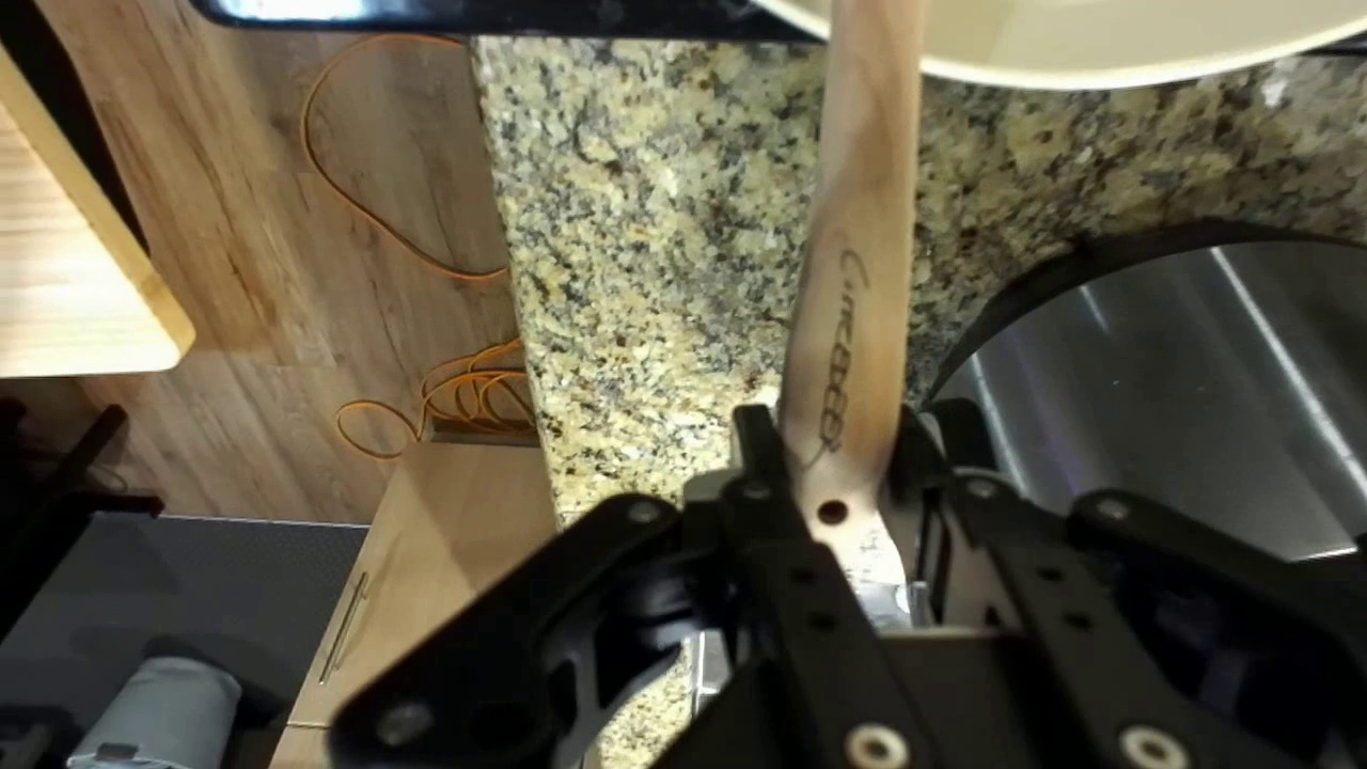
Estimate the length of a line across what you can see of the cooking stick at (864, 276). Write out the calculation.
Real size ≈ 2.0 cm
Endpoints: (804, 268), (910, 282)
Apparent size = sqrt((910 - 804)^2 + (282 - 268)^2) = 107 px
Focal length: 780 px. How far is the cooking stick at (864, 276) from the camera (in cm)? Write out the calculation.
Depth = focal length * real size / apparent size = 780 * 2.0 / 107 = 14.6 cm
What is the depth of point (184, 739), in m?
2.618
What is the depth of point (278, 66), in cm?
122.9
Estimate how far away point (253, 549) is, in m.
2.211
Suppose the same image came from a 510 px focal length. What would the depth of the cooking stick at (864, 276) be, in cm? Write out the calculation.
Depth = focal length * real size / apparent size = 510 * 2.0 / 107 = 9.5 cm
